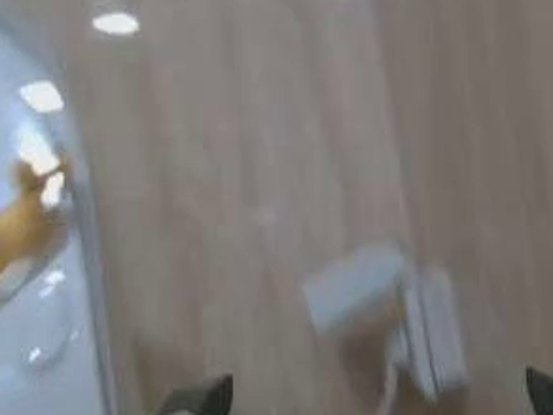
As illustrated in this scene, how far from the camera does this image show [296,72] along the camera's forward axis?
71.1 cm

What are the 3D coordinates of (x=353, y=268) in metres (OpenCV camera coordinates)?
(0.079, 0.046, 0.626)

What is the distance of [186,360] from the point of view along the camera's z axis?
0.716m

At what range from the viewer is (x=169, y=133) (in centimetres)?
71.5

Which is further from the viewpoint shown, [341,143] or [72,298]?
[341,143]

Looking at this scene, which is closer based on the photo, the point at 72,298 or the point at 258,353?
the point at 72,298

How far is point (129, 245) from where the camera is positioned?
716 mm

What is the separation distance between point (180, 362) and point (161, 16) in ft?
0.982

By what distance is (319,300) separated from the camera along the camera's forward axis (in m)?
0.618

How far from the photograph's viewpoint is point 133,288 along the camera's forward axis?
724 millimetres

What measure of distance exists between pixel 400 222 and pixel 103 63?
366mm

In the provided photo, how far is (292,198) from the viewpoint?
692 millimetres

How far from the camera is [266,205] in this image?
27.24 inches

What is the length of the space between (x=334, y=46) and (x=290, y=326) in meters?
0.245

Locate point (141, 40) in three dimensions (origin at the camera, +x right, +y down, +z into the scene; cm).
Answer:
(-15.3, -14.4, 73.5)

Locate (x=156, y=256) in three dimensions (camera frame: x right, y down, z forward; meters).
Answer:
(-0.133, 0.041, 0.717)

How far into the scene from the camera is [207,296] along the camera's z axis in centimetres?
70.3

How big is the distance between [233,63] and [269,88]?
0.047m

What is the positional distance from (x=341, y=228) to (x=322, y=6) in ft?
0.646

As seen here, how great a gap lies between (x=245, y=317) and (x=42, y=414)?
29.8cm

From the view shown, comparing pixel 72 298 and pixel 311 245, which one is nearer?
pixel 72 298
